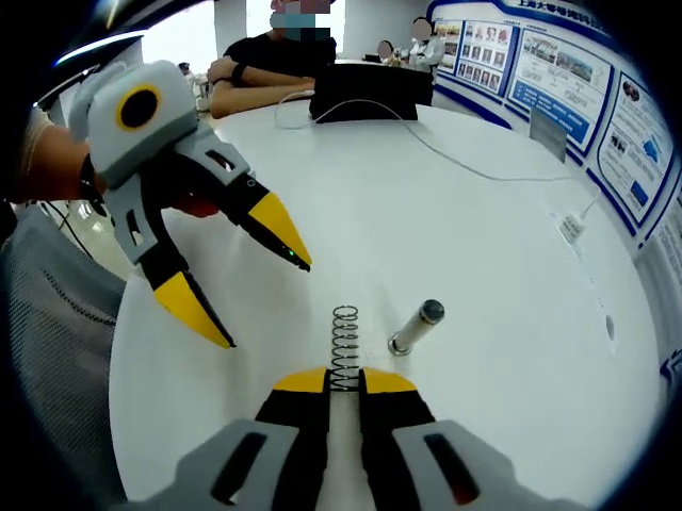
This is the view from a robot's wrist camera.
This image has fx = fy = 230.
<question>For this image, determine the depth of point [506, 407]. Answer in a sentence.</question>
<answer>Its depth is about 10.7 cm.</answer>
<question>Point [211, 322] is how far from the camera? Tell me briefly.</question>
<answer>About 9.3 cm from the camera.</answer>
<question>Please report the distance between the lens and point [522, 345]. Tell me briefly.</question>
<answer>Estimated at 13.5 cm.</answer>
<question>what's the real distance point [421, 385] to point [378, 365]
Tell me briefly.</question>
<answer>Close to 3.2 cm.</answer>
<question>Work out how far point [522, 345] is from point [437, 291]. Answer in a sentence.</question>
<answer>It's about 9.5 cm.</answer>
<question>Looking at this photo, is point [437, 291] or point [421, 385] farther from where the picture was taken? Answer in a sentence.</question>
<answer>Point [437, 291] is further away.</answer>
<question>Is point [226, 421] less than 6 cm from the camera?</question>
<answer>no</answer>
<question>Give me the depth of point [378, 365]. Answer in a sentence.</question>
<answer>It's roughly 13.0 cm from the lens.</answer>
